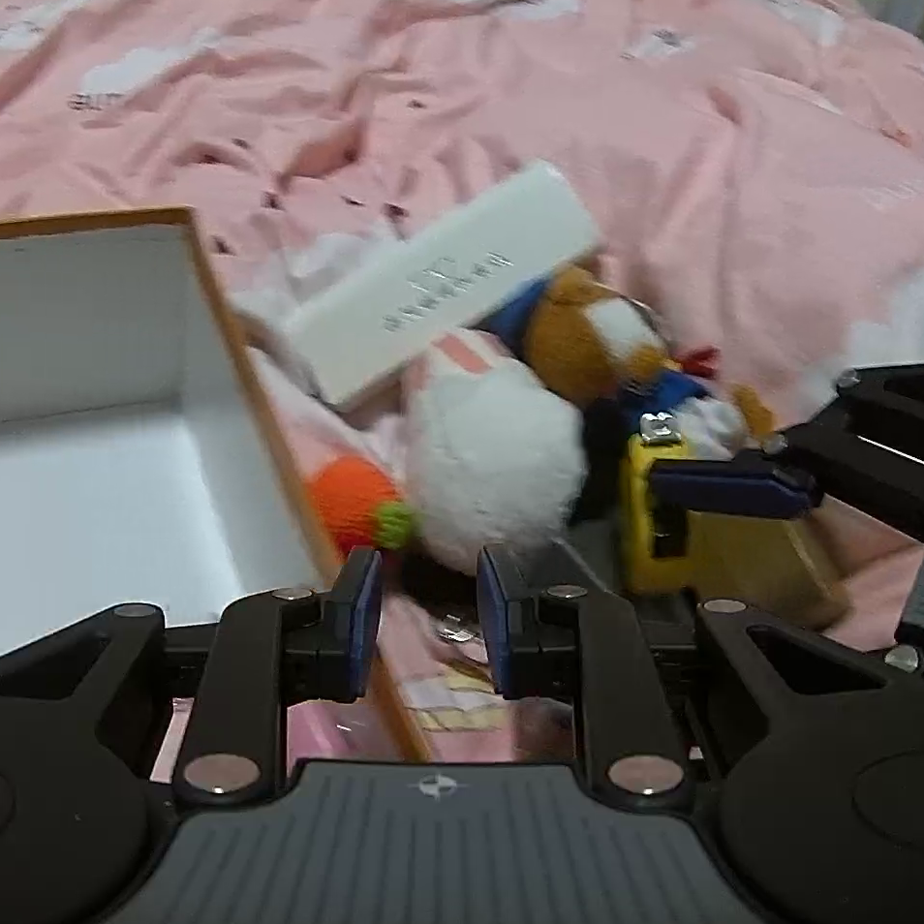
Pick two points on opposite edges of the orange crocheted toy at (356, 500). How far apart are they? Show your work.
Real span ≈ 4.1 cm
Opposite edges: (335, 458), (381, 549)
Span in the image = √((381 - 335)² + (549 - 458)²) = 102 px
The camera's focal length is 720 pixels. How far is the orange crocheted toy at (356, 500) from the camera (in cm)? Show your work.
Distance = focal length · real span / span in the image = 720 · 4.1 / 102 = 28.9 cm
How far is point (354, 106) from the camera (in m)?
0.436
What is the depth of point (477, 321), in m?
0.328
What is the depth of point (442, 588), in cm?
28.1
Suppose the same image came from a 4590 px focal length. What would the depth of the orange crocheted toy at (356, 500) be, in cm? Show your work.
Distance = focal length · real span / span in the image = 4590 · 4.1 / 102 = 184.5 cm
